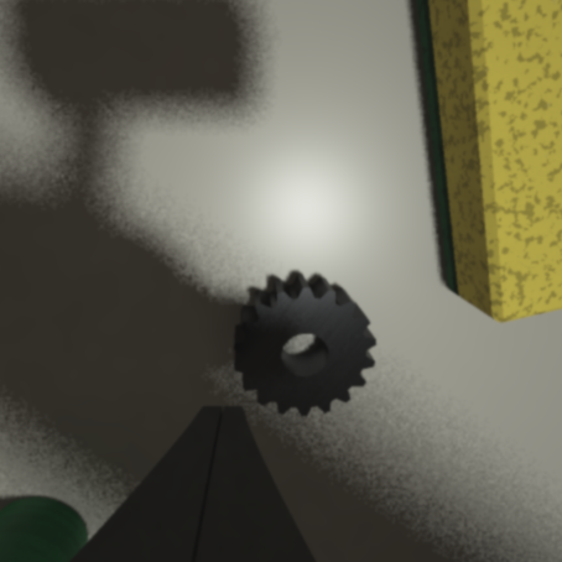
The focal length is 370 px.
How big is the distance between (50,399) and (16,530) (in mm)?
50

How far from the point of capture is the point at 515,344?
152 millimetres

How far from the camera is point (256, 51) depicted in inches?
4.31

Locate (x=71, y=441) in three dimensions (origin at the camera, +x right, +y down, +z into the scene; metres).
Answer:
(-0.084, 0.064, 0.147)

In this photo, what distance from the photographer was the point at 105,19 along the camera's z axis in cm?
10.2

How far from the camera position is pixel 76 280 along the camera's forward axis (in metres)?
0.127

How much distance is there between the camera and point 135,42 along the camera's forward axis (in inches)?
4.14

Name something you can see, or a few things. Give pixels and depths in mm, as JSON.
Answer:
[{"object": "gear", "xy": [315, 367], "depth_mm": 135}]

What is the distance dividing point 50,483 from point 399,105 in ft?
0.641

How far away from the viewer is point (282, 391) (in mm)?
132

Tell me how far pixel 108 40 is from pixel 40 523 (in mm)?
176

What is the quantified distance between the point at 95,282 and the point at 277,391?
0.243 feet

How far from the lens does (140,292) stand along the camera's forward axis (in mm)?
130

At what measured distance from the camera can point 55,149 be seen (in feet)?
0.369

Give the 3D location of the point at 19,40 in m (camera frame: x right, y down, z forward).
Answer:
(-0.078, -0.071, 0.102)
